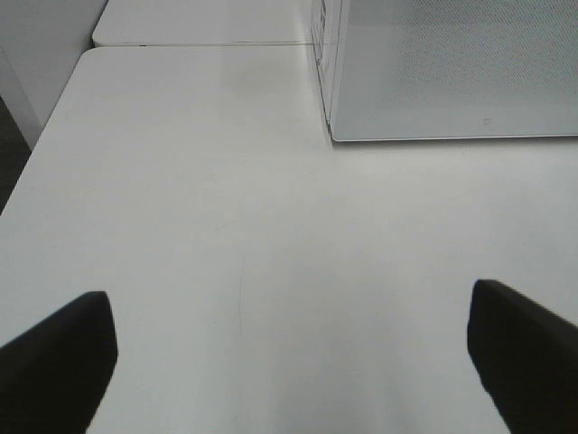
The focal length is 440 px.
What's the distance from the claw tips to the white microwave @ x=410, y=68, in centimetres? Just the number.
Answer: 42.0
